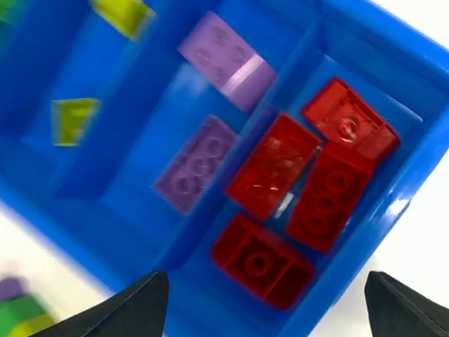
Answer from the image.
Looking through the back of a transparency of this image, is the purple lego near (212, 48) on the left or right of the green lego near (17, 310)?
left
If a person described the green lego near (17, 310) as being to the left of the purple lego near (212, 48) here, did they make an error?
no
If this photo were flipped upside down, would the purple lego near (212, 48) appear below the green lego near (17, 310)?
yes
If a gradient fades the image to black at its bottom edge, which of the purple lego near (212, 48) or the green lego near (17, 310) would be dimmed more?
the green lego
